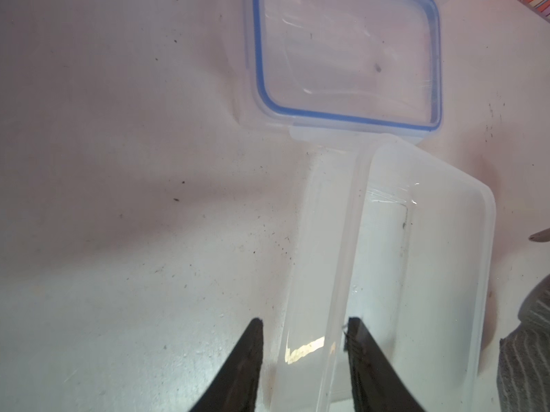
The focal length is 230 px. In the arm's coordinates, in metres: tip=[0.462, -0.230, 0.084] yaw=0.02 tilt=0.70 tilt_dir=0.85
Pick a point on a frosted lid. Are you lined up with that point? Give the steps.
Frosted lid: at (345, 65)
Where the gripper would land if lowered straight down: (255, 287)
Offset right in the image ≈ 0.071 m
Offset up in the image ≈ 0.157 m
Image right, in the arm's axes = (cos(yaw), sin(yaw)) = (cos(0.02), sin(0.02)) = (1.000, 0.020)
Image up, in the arm's axes = (-sin(yaw), cos(yaw)) = (-0.020, 1.000)
Move = offset right × image right + offset up × image up = 0.071 × (1.000, 0.020) + 0.157 × (-0.020, 1.000) = (0.068, 0.158) m
Goal = tip + move = (0.462, -0.230) + (0.068, 0.158) = (0.530, -0.072) m
Distance to move = √(0.068² + 0.158²) = 0.172 m
Lined up (within 0.02 m)? 0.172 ≥ 0.02, so no
